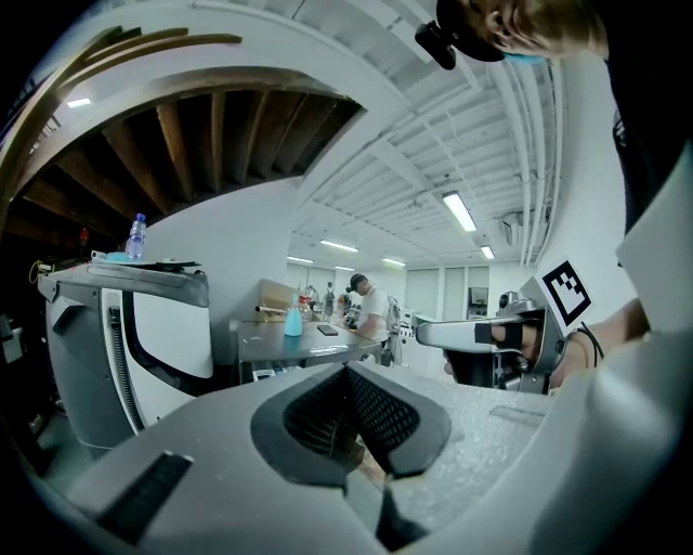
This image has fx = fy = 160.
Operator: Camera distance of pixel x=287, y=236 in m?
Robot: 2.00 metres.
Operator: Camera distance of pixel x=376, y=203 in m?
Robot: 2.68 metres.
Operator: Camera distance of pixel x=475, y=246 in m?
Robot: 3.40 metres.
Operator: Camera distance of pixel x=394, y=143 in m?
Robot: 1.41 metres.
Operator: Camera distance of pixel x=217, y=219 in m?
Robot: 1.39 metres.
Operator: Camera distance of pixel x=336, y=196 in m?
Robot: 2.62 metres.
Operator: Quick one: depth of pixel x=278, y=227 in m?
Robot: 1.90 metres.
